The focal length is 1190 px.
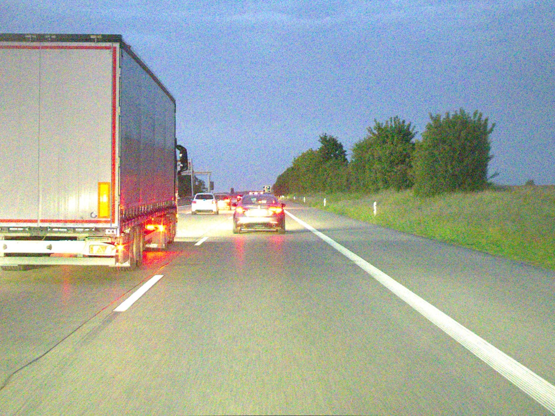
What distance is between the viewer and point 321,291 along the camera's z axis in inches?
703

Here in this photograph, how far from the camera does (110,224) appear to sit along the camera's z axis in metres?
17.5

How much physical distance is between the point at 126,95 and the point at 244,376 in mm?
9100

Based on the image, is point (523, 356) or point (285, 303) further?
point (285, 303)

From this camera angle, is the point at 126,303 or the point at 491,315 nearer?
the point at 491,315

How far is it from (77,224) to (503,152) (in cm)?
5306

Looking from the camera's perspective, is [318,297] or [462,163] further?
[462,163]

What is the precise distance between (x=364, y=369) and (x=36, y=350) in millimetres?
3170

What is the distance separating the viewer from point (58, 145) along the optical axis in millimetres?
17465

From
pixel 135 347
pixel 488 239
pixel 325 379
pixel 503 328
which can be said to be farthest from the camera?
pixel 488 239

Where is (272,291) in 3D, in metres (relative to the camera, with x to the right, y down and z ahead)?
(-0.07, 1.26, 18.07)

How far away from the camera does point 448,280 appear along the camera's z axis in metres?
19.9

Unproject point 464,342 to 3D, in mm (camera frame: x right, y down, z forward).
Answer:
(1880, 1339, 11933)

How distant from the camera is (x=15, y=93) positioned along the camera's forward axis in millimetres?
17402

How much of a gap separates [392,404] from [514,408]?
2.79ft

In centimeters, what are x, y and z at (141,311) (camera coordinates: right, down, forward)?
(-170, 129, 1484)

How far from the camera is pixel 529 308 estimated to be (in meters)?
15.6

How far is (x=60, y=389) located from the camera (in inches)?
355

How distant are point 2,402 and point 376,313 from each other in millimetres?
7067

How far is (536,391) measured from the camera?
29.7 feet

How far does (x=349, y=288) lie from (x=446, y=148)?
50.7 m

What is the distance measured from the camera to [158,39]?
17553 mm

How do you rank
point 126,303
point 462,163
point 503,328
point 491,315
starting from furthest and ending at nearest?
point 462,163 → point 126,303 → point 491,315 → point 503,328
